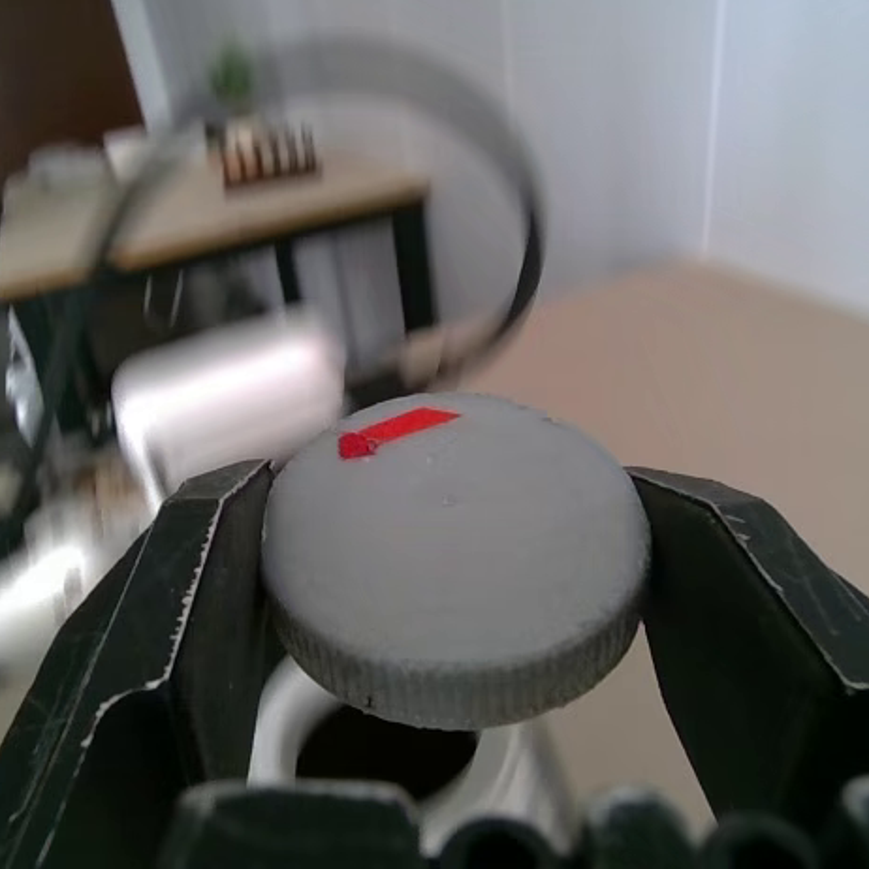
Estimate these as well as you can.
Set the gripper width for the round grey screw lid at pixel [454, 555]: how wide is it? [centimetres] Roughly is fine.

Close to 4 centimetres.

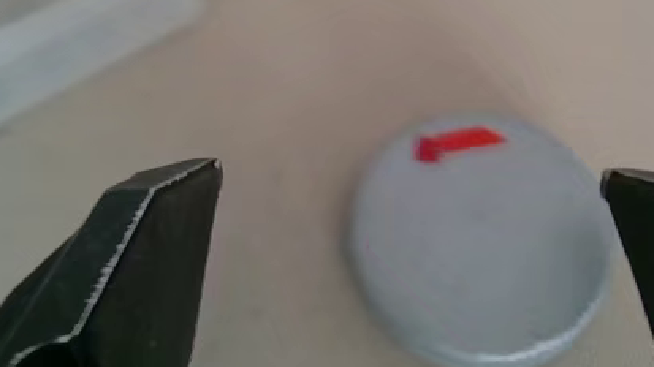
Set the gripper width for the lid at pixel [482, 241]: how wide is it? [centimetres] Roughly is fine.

Close to 5 centimetres.

